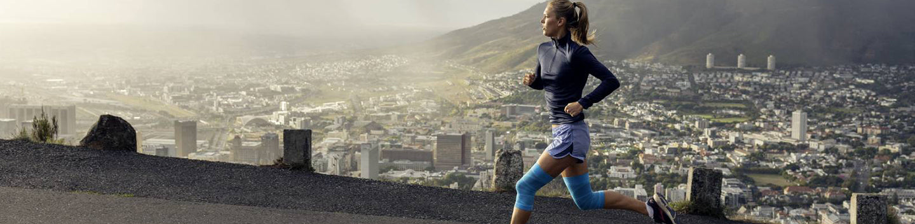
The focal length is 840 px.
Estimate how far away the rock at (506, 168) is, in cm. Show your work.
Opposite edges: (508, 148), (508, 193)
True size ≈ 40.3 cm
Apparent size = 193 - 148 = 45 px
Depth = focal length · true size / apparent size = 840 · 40.3 / 45 = 752.3 cm
